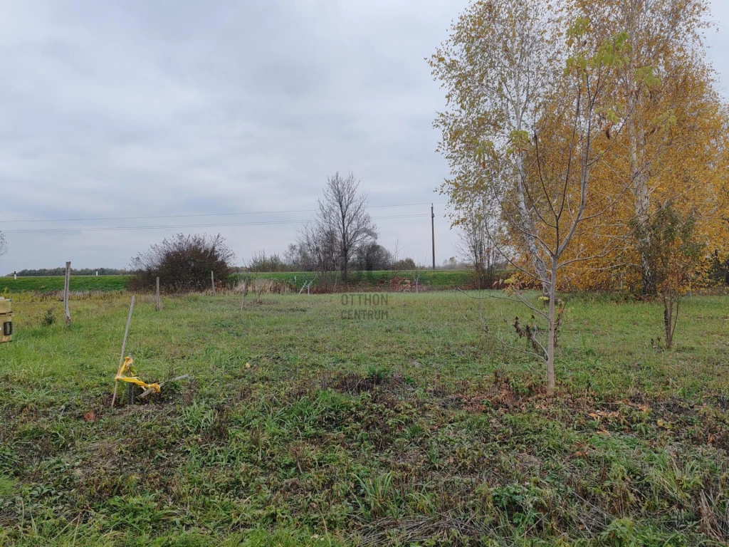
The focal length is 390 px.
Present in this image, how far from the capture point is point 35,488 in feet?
8.07

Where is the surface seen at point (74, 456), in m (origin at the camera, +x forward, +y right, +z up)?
(2.83, -2.10, -1.33)

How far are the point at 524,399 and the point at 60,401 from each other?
4.59 m

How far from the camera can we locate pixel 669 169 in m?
11.1

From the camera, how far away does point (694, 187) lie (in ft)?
35.3

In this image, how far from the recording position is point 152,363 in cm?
522

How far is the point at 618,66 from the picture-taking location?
2941 mm

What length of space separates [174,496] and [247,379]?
2.16m

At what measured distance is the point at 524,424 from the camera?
317 centimetres

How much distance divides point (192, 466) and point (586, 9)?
49.1 ft

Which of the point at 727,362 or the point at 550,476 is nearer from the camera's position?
the point at 550,476

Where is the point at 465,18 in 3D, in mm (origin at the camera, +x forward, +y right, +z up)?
(11703, 3026, 7667)

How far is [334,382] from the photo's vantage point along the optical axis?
4.27m

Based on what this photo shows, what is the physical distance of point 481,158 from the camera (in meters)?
3.55

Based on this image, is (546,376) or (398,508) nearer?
(398,508)

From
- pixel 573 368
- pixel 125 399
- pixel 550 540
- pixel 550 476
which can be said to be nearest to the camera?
pixel 550 540

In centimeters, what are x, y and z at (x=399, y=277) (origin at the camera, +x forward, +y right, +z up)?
(2600, 235, -26)

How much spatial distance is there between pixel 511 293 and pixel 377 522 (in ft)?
11.8

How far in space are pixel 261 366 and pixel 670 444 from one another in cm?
421

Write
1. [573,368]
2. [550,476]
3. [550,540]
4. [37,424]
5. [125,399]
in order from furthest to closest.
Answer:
1. [573,368]
2. [125,399]
3. [37,424]
4. [550,476]
5. [550,540]

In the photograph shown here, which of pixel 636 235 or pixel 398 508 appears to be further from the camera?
pixel 636 235

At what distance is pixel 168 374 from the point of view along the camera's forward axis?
15.0ft

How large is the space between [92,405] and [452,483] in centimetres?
344
